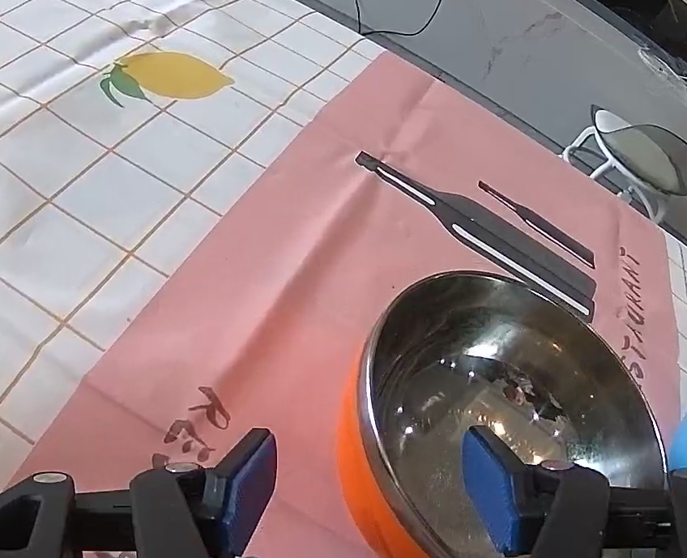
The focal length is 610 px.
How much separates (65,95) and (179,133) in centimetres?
6.8

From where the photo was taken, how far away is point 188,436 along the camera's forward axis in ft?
0.677

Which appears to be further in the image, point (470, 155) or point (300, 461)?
point (470, 155)

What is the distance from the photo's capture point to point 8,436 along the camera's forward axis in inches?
7.05

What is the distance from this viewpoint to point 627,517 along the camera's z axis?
3.30 inches

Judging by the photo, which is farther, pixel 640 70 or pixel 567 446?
pixel 640 70

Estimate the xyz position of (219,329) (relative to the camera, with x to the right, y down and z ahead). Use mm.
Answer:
(-50, 20, 242)

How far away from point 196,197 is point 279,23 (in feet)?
0.700

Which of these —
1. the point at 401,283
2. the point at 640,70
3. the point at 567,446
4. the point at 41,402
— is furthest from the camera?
the point at 640,70

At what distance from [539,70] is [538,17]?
0.429ft

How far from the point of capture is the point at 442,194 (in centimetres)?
36.1

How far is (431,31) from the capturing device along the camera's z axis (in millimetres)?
1365

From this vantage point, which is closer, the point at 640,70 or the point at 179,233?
the point at 179,233

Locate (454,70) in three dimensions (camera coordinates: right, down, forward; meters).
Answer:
(0.268, -0.515, 1.408)

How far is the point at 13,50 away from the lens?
30.0 cm

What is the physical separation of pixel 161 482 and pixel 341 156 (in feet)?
0.905

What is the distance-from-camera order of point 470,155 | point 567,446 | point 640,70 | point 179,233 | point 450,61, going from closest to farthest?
point 567,446 → point 179,233 → point 470,155 → point 640,70 → point 450,61

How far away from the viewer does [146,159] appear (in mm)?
286

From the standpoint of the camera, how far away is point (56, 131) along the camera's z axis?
0.273 metres

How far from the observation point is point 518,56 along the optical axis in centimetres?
132.8

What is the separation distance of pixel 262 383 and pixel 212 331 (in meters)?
0.029

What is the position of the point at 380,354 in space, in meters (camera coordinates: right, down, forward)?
(0.011, 0.023, 0.181)

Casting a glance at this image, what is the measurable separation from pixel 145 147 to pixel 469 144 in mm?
232
